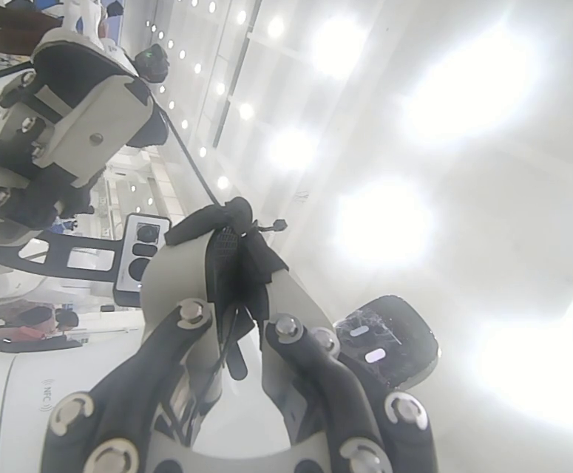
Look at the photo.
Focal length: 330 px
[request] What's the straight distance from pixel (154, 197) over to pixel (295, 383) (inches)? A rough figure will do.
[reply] around 248 inches
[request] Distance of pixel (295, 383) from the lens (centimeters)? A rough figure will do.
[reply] around 9 centimeters
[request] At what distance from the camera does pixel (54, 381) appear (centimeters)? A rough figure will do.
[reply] around 29 centimeters
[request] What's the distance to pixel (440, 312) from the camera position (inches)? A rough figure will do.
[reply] around 113 inches
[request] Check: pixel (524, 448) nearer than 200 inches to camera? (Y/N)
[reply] Y
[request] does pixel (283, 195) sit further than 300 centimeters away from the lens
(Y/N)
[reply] Y
